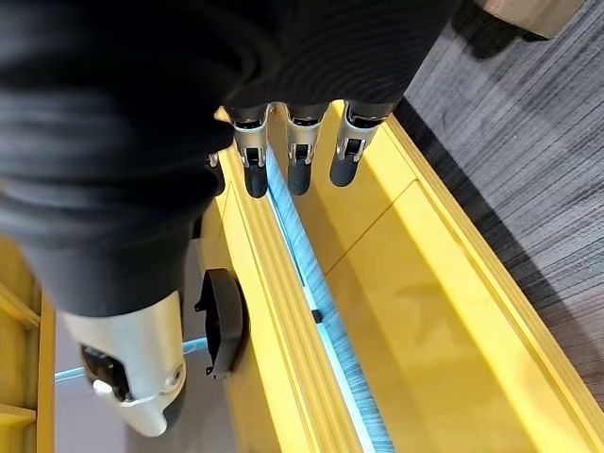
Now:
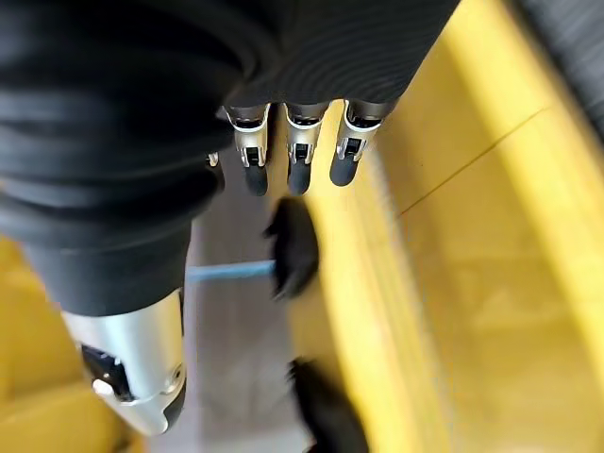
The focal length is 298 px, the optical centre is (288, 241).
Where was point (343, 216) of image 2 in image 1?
[258, 282]
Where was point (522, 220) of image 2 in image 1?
[420, 267]
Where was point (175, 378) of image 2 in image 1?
on the gripper
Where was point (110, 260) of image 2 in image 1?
on the gripper
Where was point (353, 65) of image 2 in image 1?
on the gripper
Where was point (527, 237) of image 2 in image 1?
[426, 281]
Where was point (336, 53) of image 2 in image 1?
on the gripper
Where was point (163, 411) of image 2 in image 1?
on the gripper
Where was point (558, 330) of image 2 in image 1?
[467, 362]
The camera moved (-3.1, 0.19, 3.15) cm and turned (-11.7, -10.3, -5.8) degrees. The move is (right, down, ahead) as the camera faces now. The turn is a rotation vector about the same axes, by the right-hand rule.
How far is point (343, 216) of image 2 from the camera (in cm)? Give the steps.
Match in image 1: (258, 282)
Lens distortion: small
Corrected for the turn = (258, 282) rotated by (11.7, 10.3, 5.8) degrees = (311, 220)
Disparity in x = 311 − 343 = -32 px
Pixels from centre = 311 − 288 = 23 px
Depth = (focal length × move right − pixels from centre × move ahead) ÷ disparity = (298 × (-3.1) − 23 × 3.15) ÷ (-32) = (-923.8 − 72.45) ÷ (-32) = -996.25 ÷ (-32) = 31.1 cm
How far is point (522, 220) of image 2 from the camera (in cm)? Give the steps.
Match in image 1: (420, 267)
Lens distortion: small
Corrected for the turn = (420, 267) rotated by (11.7, 10.3, 5.8) degrees = (490, 223)
Disparity in x = 490 − 522 = -32 px
Pixels from centre = 490 − 288 = 202 px
Depth = (focal length × move right − pixels from centre × move ahead) ÷ disparity = (298 × (-3.1) − 202 × 3.15) ÷ (-32) = (-923.8 − 636.3) ÷ (-32) = -1560.1 ÷ (-32) = 48.8 cm
